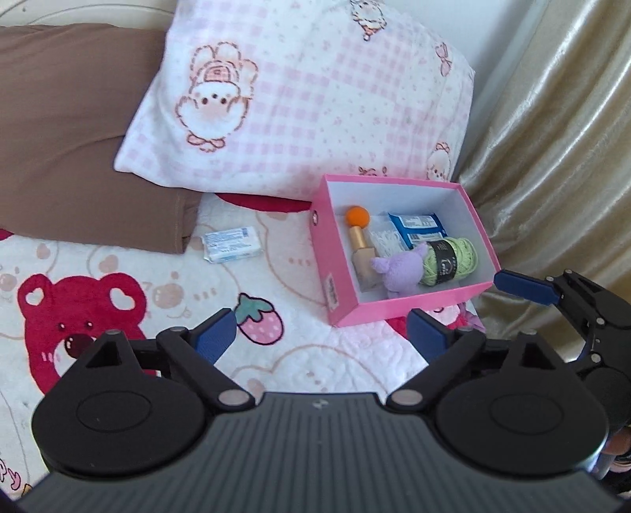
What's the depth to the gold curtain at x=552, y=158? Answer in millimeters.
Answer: The camera is 511 mm from the gold curtain at x=552, y=158.
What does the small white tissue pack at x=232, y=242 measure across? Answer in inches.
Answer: I'd estimate 1.8 in.
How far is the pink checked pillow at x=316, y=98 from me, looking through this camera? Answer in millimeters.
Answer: Maybe 414 mm.
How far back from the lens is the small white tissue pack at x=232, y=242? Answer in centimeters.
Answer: I'd estimate 42.5 cm.
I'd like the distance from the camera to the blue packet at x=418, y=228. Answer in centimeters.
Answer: I'd estimate 54.6 cm.
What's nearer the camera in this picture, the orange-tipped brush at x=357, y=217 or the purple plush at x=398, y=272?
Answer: The purple plush is nearer the lens.
